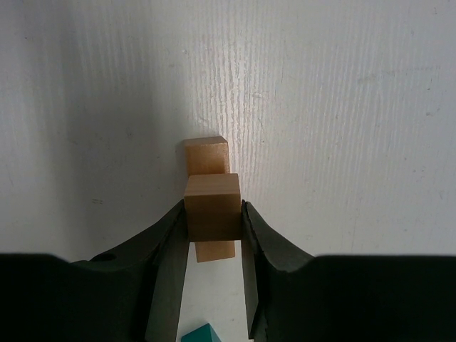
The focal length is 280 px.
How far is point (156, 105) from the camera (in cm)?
16.9
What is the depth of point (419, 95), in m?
0.197
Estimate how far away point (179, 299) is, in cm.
10.2
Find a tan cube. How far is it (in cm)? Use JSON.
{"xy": [212, 195], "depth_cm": 12.4}
